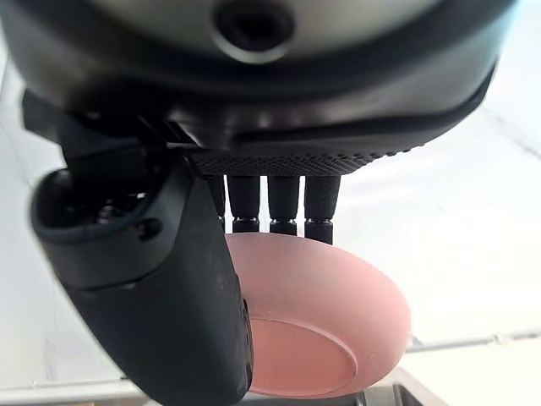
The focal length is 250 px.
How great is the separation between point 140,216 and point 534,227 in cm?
65.2

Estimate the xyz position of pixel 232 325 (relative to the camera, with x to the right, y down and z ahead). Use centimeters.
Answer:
(-1.1, 3.3, 7.4)

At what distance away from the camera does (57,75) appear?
4.2cm

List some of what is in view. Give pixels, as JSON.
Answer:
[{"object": "pink plate", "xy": [325, 326]}]

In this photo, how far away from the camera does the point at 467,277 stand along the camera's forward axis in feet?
1.516

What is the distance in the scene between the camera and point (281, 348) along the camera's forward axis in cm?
14.3

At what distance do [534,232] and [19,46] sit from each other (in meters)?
0.670

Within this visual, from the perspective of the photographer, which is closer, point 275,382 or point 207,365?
point 207,365

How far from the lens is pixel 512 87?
51.2 centimetres

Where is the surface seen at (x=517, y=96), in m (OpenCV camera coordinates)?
(0.500, -0.233, 0.507)

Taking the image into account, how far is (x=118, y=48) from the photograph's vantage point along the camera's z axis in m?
0.040

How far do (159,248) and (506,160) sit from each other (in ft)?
2.158

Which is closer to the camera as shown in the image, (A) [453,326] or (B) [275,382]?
(B) [275,382]

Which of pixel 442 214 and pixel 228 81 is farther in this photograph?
pixel 442 214

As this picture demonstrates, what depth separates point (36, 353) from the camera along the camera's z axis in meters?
0.592

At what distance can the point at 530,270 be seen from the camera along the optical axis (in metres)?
0.446

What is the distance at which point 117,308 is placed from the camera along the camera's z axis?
0.173ft
